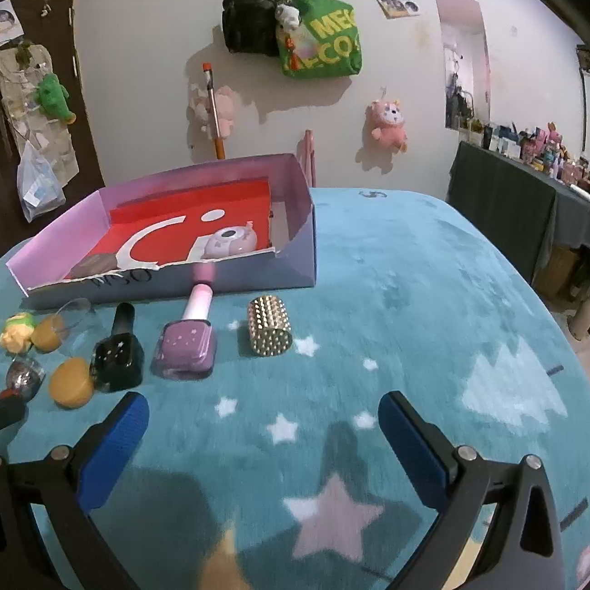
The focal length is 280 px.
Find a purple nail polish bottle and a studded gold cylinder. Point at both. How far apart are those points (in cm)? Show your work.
Purple nail polish bottle: pixel (184, 354), depth ≈ 15.8 cm
Studded gold cylinder: pixel (270, 332), depth ≈ 16.1 cm
Difference across the image ≈ 5.2 cm
Depth difference = 16.1 - 15.8 = 0.3 cm
Straight-line distance = sqrt(difference across the image^2 + depth difference^2) = sqrt(5.2^2 + 0.3^2) = 5.2 cm
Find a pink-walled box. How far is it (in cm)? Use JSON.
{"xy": [43, 264], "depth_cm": 25.9}
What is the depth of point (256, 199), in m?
0.361
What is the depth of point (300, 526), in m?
0.096
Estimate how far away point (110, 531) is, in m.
0.094
